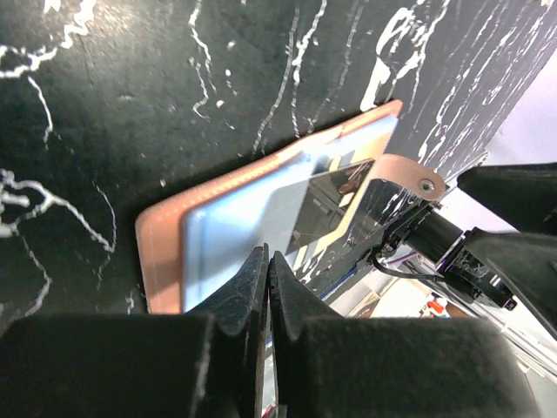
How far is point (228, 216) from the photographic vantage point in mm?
125

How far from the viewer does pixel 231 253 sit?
0.472 feet

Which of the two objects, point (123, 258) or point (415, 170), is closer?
point (123, 258)

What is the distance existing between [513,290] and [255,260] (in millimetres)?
144

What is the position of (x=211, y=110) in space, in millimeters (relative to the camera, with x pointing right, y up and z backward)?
(-18, 30, -100)

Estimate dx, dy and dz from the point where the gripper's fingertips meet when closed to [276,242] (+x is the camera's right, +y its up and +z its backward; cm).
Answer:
(0.4, 0.4, -1.9)

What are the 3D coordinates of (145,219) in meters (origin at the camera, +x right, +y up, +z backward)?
(-0.038, -0.003, -0.102)

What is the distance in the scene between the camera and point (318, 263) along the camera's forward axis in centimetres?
28.6

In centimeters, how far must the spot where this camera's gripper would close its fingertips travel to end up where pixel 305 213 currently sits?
3.5

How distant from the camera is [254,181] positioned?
0.126 metres

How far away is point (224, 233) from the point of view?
130 mm

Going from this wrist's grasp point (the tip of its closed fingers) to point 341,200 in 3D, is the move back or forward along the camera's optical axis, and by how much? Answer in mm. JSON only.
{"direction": "forward", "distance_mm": 48}

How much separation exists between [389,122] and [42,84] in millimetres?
165

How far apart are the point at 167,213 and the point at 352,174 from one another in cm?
11.3

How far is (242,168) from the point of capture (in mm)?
124

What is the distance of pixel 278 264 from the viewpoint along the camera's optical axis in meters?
0.119

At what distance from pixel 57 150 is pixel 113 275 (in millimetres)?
52

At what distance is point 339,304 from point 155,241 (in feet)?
1.484

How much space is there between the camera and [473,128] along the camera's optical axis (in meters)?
0.415

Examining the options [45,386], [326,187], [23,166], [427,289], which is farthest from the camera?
[427,289]

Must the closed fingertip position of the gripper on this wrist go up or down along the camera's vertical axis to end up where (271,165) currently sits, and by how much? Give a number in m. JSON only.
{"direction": "up", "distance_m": 0.036}

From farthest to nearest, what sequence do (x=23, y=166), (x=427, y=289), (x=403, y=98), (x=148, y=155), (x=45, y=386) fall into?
(x=427, y=289)
(x=403, y=98)
(x=148, y=155)
(x=23, y=166)
(x=45, y=386)

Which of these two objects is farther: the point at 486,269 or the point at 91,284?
the point at 486,269

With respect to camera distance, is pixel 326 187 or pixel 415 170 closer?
pixel 326 187

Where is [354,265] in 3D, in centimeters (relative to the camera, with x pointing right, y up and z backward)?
(10.1, -6.6, -41.8)

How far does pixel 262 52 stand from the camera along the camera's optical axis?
3.94 inches

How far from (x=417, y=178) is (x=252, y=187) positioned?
0.432 ft
